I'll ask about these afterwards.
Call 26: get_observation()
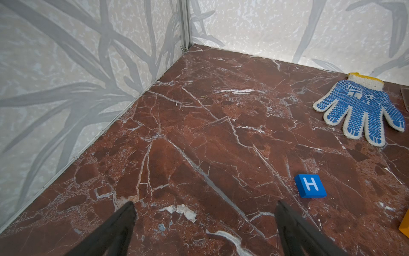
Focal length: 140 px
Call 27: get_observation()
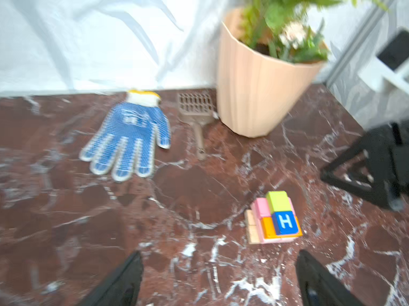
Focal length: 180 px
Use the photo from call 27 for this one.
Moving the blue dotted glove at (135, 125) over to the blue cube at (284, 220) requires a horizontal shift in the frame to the right.
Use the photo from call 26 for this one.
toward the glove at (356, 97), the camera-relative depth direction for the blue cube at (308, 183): farther
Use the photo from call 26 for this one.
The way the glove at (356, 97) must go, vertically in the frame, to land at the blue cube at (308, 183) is down.
